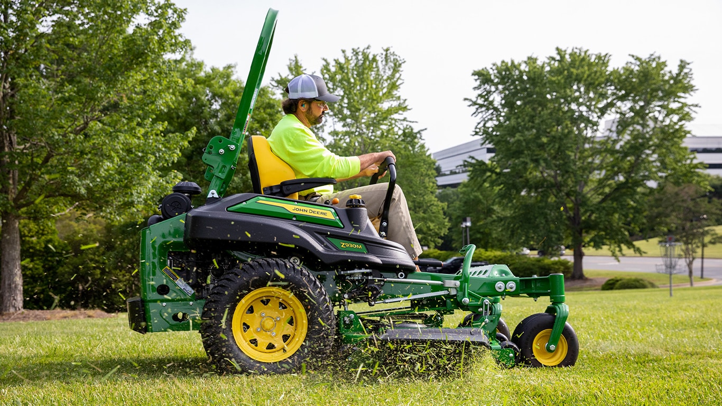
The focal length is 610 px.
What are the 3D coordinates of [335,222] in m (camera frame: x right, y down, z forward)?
(-0.16, 0.13, 3.93)

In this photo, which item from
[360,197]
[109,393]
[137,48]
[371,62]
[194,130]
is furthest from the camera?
[371,62]

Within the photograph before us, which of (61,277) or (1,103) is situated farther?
(61,277)

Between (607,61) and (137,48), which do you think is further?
(607,61)

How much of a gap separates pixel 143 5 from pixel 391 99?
48.1ft

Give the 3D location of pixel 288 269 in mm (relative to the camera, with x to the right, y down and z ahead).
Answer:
(-436, 404, 3672)

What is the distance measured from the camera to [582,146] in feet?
106

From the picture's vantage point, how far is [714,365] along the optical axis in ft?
15.2

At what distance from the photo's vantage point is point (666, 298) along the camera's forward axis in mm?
17172

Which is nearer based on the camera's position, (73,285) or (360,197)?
(360,197)

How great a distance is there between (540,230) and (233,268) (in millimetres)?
27981

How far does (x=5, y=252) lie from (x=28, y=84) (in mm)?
4220

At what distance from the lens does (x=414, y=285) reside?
4.20 meters

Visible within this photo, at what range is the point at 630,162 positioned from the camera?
32406 millimetres

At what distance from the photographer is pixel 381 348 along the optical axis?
12.7ft

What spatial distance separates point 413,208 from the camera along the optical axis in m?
28.5

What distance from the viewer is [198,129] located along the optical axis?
894 inches

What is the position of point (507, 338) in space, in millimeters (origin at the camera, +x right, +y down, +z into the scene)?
(1091, 1012, 4539)

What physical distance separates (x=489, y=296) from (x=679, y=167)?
104 feet

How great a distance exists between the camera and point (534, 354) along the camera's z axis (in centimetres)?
444

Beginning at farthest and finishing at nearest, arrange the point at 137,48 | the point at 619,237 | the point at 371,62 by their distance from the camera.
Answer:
1. the point at 619,237
2. the point at 371,62
3. the point at 137,48

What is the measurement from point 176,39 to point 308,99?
11.1 m

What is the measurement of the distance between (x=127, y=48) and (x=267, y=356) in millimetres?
11556
